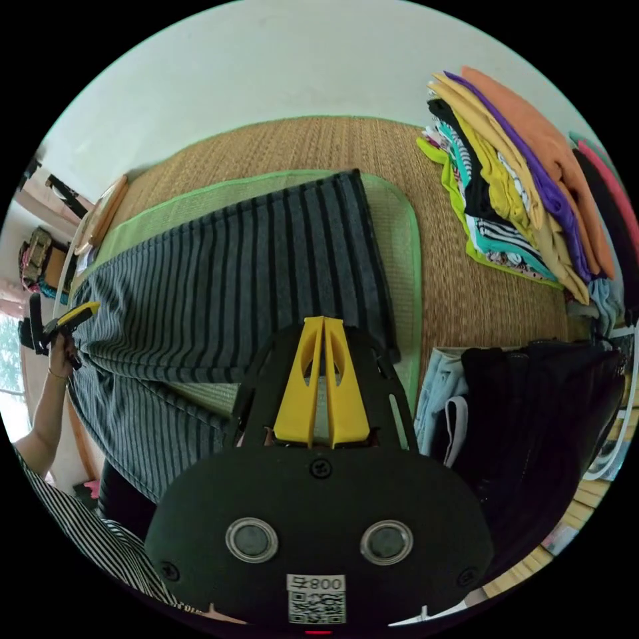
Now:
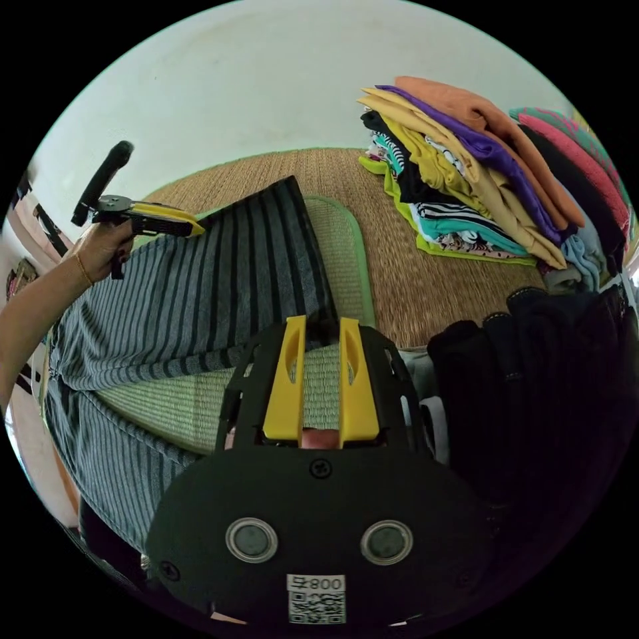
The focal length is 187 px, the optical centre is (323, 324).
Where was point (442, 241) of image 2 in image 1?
[491, 257]
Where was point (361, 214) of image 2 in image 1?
[419, 206]
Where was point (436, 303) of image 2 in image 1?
[472, 311]
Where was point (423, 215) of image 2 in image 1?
[482, 233]
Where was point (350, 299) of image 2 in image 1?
[403, 296]
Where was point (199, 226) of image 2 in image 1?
moved
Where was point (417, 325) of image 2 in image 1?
[453, 328]
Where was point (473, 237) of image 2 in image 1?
[517, 260]
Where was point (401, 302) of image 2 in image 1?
[444, 304]
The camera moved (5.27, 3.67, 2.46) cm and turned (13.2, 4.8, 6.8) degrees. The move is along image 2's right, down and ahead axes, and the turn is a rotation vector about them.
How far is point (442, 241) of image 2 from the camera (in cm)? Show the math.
Match in image 1: (491, 257)
Lens distortion: too large to triangulate
Depth ≈ 20.5 cm
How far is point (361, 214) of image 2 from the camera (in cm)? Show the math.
Match in image 1: (419, 206)
Lens distortion: too large to triangulate
Depth ≈ 28.4 cm
